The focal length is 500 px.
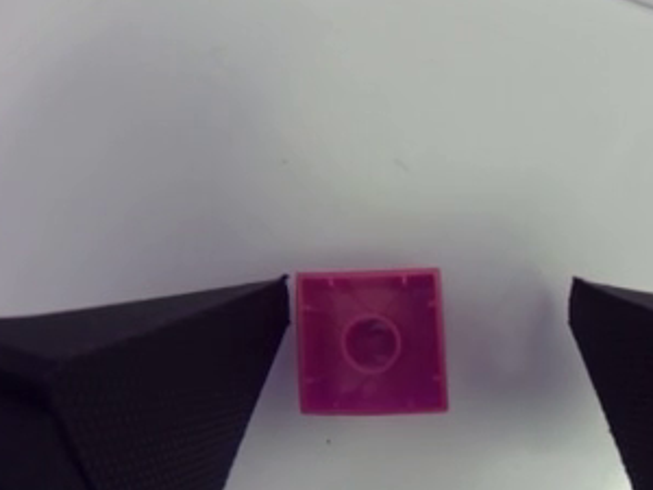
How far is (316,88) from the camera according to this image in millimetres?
142

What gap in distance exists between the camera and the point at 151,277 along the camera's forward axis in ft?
0.47

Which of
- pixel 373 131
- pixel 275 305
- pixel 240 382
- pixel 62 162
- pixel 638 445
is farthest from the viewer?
pixel 62 162

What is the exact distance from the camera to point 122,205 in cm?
14.9

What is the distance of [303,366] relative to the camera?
10.6 cm

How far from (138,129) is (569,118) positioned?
0.14 metres

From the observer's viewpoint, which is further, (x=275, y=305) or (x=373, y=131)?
(x=373, y=131)

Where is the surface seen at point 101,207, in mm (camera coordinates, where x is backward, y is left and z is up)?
(-151, 75, 9)

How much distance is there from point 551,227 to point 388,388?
60mm

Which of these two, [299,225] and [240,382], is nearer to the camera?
[240,382]

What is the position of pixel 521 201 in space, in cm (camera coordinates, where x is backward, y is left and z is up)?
(-12.3, -5.1, 1.1)

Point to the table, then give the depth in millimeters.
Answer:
(630, 157), 118 millimeters

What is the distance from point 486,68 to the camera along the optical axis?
132 millimetres

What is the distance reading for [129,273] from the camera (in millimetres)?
145

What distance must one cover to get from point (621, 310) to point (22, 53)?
0.23 m

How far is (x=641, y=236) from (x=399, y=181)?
0.07 meters

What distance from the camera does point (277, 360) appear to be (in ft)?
0.43

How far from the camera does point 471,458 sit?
0.12m
